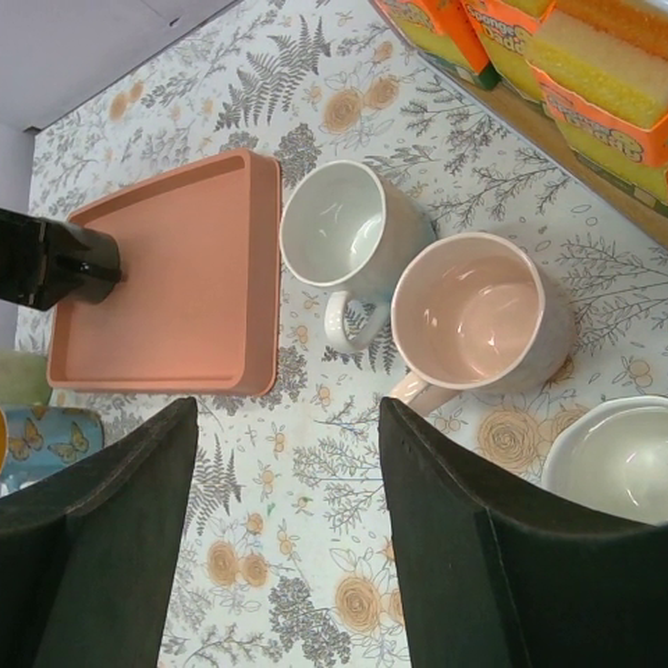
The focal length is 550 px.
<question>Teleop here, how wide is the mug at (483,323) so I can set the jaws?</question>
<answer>9.5 centimetres</answer>
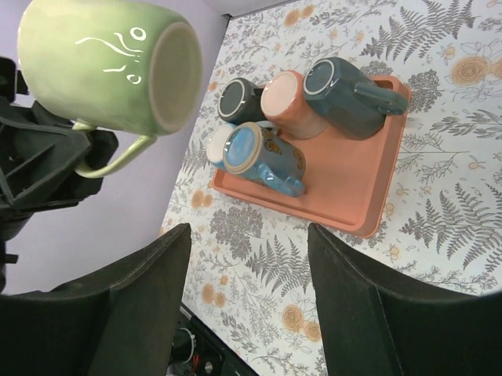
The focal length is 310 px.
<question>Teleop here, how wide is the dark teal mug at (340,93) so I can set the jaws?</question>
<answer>7.4 centimetres</answer>
